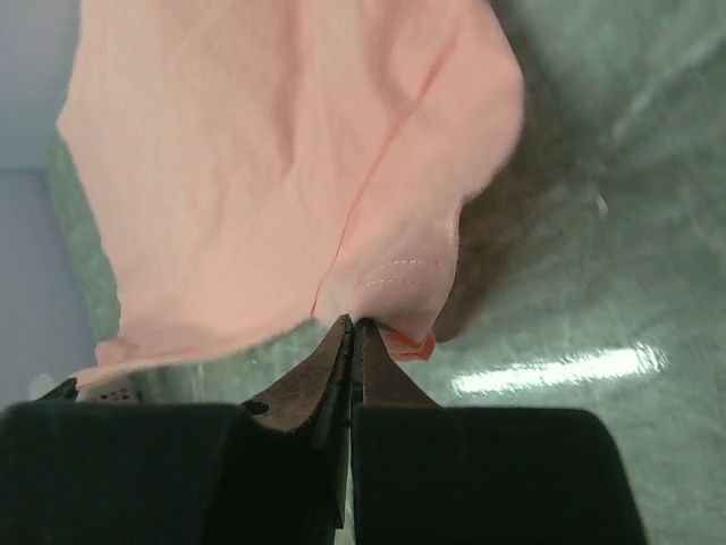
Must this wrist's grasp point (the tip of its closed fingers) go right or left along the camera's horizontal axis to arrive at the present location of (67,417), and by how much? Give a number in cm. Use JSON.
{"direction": "left", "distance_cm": 1.8}

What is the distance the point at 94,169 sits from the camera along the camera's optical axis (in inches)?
22.31

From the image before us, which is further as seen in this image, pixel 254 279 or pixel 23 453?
pixel 254 279

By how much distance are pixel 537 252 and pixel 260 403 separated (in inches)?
6.94

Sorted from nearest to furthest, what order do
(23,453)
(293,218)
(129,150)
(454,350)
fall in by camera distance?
(23,453), (454,350), (293,218), (129,150)

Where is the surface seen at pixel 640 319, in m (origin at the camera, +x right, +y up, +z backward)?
(0.117, -0.022, -0.193)

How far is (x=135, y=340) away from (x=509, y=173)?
49.7cm

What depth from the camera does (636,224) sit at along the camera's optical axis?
18.8cm

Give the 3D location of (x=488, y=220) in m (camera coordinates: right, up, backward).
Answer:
(0.061, 0.026, -0.233)

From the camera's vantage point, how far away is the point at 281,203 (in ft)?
1.036

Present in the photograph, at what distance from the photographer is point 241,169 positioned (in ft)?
1.119

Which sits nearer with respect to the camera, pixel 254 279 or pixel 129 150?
pixel 254 279

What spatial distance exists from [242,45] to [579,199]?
245 millimetres

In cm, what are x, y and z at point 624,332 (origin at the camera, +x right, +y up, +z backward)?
(11.3, -2.8, -19.9)

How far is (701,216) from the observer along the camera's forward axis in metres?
0.172

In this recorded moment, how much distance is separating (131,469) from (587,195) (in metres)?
0.208

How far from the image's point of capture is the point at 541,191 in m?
0.212

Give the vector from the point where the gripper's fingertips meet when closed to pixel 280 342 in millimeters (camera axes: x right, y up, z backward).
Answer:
(-73, -43, -234)

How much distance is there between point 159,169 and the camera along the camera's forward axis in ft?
1.432

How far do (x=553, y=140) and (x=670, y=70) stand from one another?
50 millimetres

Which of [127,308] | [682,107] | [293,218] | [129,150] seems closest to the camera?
[682,107]

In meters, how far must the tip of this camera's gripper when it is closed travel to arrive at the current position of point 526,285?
0.114

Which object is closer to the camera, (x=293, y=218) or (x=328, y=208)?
(x=328, y=208)

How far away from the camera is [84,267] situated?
29.00 inches

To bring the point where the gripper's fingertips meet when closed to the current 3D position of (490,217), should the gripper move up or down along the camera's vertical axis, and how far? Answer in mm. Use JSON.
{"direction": "up", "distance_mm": 46}

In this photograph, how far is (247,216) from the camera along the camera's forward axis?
0.346 m

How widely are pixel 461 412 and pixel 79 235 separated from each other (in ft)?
2.770
